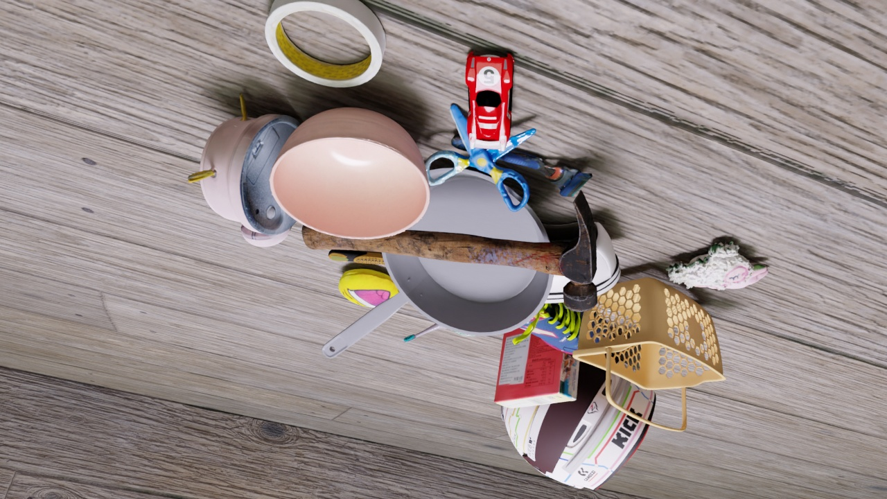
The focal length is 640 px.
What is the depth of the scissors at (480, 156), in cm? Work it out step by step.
Edge pixels: (425, 161), (529, 195)
Physical span across the view ≈ 10.5 cm
Span in the image = sqrt((529 - 425)^2 + (195 - 161)^2) = 109 px
Depth = focal length * physical span / span in the image = 640 * 10.5 / 109 = 61.7 cm
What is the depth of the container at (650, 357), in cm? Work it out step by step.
Edge pixels: (607, 291), (723, 380)
Physical span across the view ≈ 19.0 cm
Span in the image = sqrt((723 - 607)^2 + (380 - 291)^2) = 146 px
Depth = focal length * physical span / span in the image = 640 * 19.0 / 146 = 83.3 cm
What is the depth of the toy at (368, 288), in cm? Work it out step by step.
Edge pixels: (341, 276), (397, 293)
Physical span across the view ≈ 9.0 cm
Span in the image = sqrt((397 - 341)^2 + (293 - 276)^2) = 59 px
Depth = focal length * physical span / span in the image = 640 * 9.0 / 59 = 97.6 cm
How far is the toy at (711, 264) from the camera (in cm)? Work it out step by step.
Edge pixels: (668, 275), (767, 266)
Physical span across the view ≈ 11.9 cm
Span in the image = sqrt((767 - 668)^2 + (275 - 266)^2) = 99 px
Depth = focal length * physical span / span in the image = 640 * 11.9 / 99 = 76.9 cm
